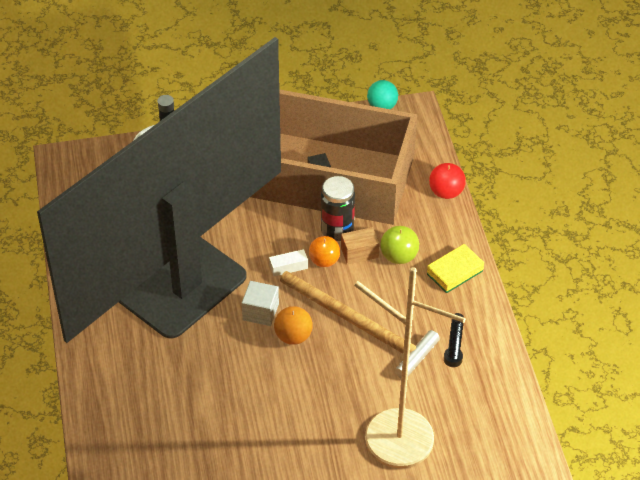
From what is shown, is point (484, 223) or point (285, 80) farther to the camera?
point (285, 80)

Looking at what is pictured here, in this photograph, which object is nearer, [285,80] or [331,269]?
[331,269]

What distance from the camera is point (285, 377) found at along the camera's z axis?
2772 millimetres

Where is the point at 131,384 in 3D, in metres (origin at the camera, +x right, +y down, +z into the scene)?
(-0.346, 0.266, 2.761)

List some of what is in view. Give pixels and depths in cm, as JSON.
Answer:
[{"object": "monitor", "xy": [166, 207], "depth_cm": 269.4}, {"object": "ball", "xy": [382, 94], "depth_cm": 317.8}]

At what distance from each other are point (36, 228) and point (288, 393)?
157.5 centimetres

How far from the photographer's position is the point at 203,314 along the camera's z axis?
2858 millimetres

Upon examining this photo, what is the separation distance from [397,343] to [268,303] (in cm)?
25.2

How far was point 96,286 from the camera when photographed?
8.767ft

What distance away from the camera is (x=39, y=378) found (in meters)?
3.789

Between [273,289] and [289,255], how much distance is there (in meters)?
0.116

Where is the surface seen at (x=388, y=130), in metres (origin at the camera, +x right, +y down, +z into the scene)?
(0.141, -0.225, 3.090)

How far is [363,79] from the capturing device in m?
4.506

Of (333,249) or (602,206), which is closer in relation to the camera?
(333,249)

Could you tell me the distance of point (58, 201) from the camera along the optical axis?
2.450 metres

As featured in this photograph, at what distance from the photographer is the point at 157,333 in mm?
2837

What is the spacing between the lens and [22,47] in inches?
180.77

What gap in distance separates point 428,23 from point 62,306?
233.3 cm
